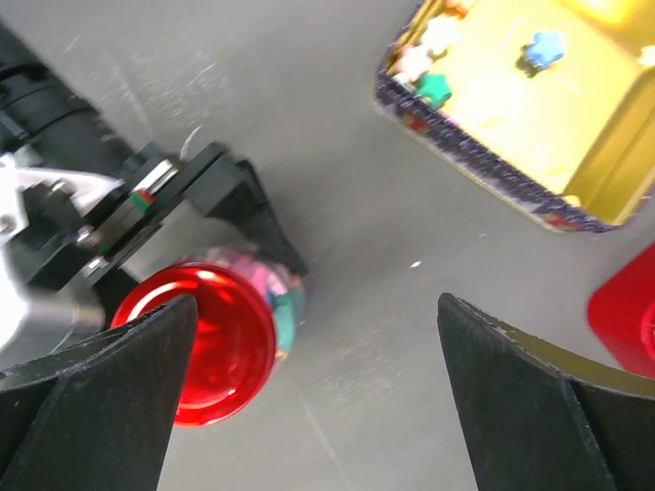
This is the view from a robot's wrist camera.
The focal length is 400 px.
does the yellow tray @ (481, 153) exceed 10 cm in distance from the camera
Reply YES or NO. YES
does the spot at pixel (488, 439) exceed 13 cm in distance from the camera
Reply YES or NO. NO
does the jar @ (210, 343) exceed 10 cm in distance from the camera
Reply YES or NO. YES
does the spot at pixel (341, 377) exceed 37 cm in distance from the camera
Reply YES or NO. NO
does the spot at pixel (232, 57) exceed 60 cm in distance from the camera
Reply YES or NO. NO
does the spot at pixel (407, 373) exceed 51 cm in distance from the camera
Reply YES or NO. NO
